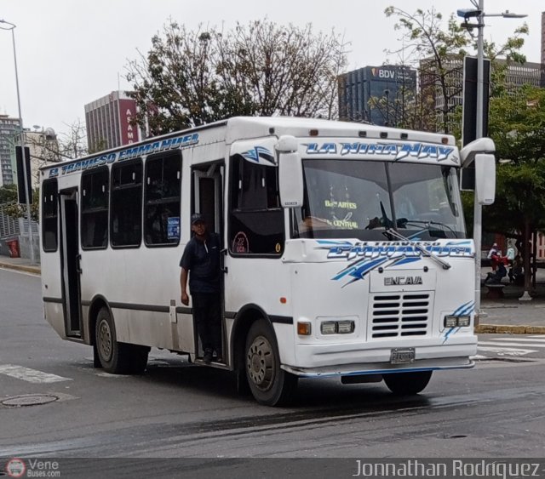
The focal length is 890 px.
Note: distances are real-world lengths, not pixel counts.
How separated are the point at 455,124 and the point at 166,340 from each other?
20.3 meters

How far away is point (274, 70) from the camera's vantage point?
36594 millimetres

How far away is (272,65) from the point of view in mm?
36438

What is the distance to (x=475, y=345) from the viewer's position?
9.62m

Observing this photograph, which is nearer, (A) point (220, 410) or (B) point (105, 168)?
(A) point (220, 410)

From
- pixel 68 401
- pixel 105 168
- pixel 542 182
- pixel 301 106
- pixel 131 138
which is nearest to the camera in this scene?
pixel 68 401

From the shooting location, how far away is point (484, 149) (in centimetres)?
977

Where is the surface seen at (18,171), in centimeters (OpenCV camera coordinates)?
(-1208, -324, 4250)

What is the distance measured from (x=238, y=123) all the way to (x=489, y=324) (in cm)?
1222

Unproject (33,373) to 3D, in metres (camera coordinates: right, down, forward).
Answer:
(-3.49, 1.97, 13.06)

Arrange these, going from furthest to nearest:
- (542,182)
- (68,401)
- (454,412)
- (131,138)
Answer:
(131,138)
(542,182)
(68,401)
(454,412)

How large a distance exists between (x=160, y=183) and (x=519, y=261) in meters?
23.9

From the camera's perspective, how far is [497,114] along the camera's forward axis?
26219 millimetres

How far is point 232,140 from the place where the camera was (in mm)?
9883

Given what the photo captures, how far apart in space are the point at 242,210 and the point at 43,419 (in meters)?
3.05

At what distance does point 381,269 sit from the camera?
8.98 m

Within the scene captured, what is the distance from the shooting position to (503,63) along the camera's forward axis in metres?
36.8

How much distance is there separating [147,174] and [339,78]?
2672cm

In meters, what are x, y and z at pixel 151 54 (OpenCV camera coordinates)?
(-5.03, -7.69, 37.06)

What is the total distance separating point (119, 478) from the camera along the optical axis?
668 centimetres

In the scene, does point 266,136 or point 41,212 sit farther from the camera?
point 41,212

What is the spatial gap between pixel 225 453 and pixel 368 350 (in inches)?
86.8

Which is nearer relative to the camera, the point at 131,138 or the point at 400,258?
the point at 400,258
